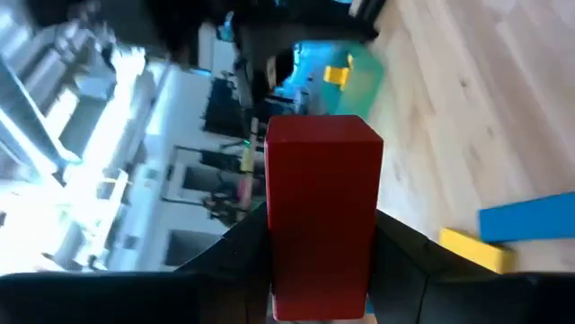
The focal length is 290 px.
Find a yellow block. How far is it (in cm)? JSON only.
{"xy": [491, 256], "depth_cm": 25.9}
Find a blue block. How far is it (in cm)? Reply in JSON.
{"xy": [540, 219], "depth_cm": 22.5}
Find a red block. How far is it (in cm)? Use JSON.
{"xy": [324, 148], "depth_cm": 7.4}
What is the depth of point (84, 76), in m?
3.445
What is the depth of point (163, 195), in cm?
382.8
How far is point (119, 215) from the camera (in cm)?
369.0
